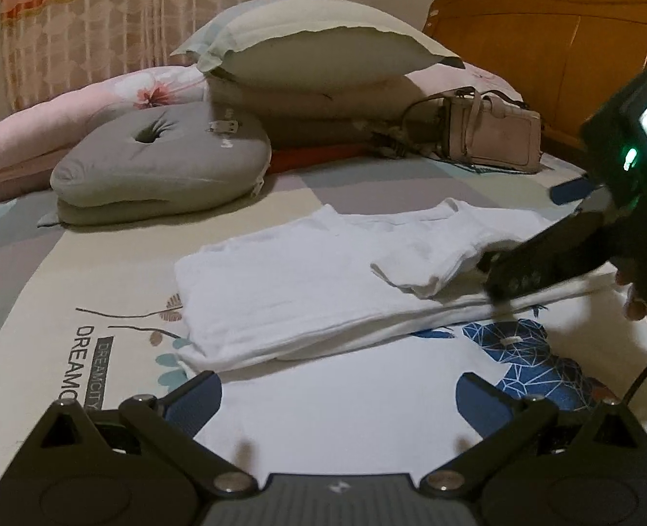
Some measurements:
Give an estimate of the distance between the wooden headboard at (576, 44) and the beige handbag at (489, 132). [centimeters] roughly 53.1 centimeters
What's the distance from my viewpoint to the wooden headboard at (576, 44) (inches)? roughly 26.9 inches
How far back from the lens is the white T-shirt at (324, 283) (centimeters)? roughly 27.3 centimeters
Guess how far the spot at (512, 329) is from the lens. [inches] roughly 9.2 inches
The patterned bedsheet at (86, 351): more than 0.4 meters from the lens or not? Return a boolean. false
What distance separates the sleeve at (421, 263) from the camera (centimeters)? roughly 29.4 centimeters
